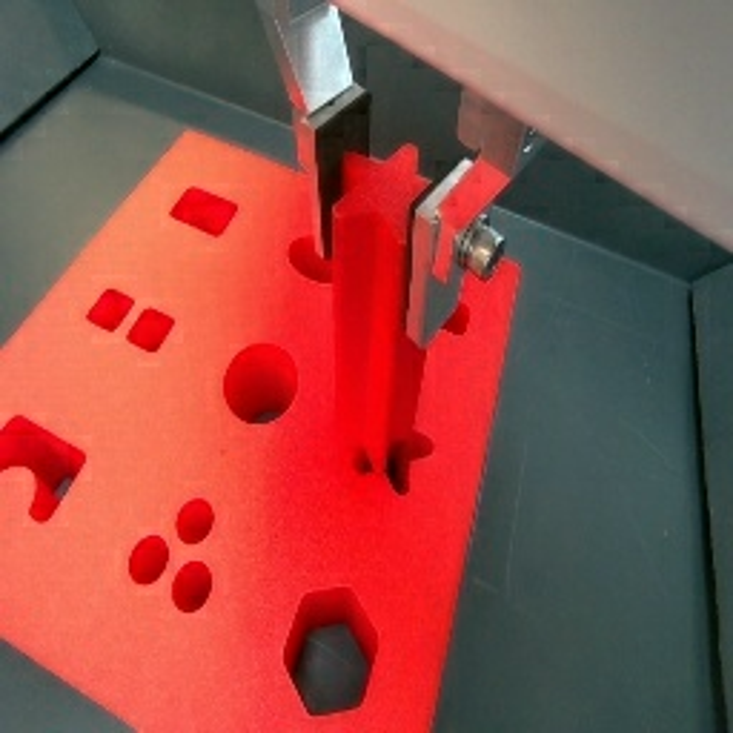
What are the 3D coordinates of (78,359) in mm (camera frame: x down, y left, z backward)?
(-3, 136, -216)

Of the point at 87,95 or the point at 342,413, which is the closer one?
the point at 342,413

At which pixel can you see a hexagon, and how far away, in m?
(333, 654), 0.212 m

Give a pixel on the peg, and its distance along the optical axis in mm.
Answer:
[373, 345], 147 mm

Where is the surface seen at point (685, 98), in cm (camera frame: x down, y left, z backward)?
(-2.6, -4.3, -5.8)

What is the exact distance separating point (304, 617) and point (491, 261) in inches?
5.59

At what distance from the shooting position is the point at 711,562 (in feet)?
0.803

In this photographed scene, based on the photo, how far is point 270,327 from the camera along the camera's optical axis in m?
0.231

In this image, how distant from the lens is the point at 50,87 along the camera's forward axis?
15.29 inches

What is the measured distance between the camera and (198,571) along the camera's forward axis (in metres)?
0.181

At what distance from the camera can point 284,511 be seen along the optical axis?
0.190 m

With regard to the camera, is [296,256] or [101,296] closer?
[101,296]

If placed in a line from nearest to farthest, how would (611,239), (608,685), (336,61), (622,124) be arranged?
1. (622,124)
2. (336,61)
3. (608,685)
4. (611,239)

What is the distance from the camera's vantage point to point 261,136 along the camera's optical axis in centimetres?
38.5

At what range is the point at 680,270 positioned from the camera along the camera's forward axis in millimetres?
336

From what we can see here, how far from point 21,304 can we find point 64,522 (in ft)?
0.544

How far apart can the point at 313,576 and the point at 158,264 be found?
155mm

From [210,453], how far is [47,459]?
9.0cm

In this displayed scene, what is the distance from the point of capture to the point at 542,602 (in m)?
0.229
